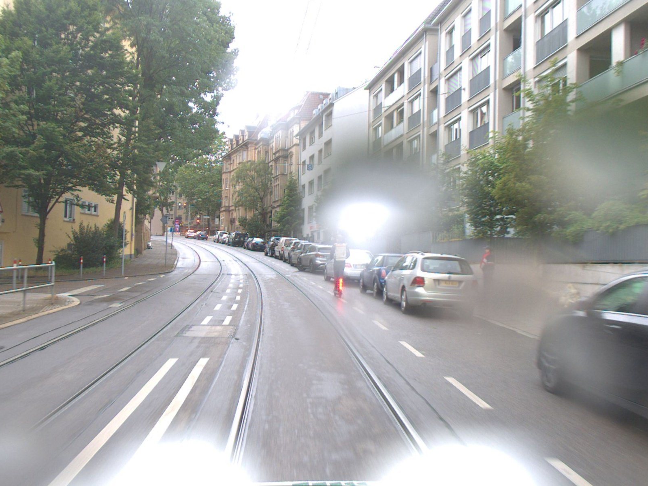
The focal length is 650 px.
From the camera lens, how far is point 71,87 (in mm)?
31671

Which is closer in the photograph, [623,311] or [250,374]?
[623,311]

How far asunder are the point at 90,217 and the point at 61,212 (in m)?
3.12

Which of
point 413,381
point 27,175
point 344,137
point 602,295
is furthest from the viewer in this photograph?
point 344,137

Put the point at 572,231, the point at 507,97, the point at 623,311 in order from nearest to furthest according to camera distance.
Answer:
the point at 623,311 < the point at 572,231 < the point at 507,97

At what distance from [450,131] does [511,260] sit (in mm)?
19243

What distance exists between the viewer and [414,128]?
47044mm

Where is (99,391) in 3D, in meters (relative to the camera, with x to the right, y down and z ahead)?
(-2.33, 1.46, 6.72)

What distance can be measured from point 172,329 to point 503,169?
13652 mm

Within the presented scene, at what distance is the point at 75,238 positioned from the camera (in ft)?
113

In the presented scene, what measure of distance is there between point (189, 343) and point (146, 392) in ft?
11.0

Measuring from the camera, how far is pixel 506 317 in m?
15.7

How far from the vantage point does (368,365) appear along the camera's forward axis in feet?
27.6

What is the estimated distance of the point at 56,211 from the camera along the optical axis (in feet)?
122

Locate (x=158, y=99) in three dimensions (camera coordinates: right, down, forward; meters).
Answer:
(-11.06, -9.09, 43.35)

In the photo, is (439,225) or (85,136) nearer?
(85,136)

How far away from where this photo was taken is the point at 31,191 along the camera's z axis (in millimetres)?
31750

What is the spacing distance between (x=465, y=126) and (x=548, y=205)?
1803 cm

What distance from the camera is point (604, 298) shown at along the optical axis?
679cm

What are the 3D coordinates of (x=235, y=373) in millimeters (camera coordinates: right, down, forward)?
(-1043, 1466, 7724)

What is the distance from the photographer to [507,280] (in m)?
23.0

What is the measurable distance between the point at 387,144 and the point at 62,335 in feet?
146

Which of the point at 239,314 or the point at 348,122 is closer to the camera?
the point at 239,314
